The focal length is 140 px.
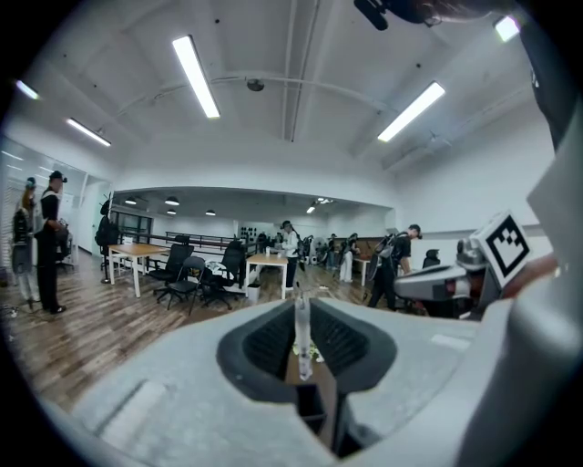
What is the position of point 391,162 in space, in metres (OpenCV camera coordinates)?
(2.277, -1.667, 2.696)

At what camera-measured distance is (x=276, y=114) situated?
2.175m

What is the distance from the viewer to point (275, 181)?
2672 millimetres

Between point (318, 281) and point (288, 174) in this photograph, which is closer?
point (288, 174)

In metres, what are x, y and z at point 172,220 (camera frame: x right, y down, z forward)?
(-4.348, -0.433, 3.896)

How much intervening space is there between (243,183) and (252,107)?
1.512 meters

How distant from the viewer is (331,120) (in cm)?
217.2

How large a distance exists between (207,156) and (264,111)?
155.6cm

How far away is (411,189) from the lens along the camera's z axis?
260.6 centimetres

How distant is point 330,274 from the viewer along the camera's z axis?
468.4cm

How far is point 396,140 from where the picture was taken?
2164 millimetres

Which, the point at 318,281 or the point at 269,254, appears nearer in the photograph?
the point at 269,254

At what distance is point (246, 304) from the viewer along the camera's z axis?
2.072 metres

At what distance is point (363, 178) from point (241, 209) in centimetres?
373.1

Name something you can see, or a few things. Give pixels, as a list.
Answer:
- pen (301, 351)

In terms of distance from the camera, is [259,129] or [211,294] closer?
[211,294]

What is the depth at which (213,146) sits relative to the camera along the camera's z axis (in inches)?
99.53

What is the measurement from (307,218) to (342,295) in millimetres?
2799
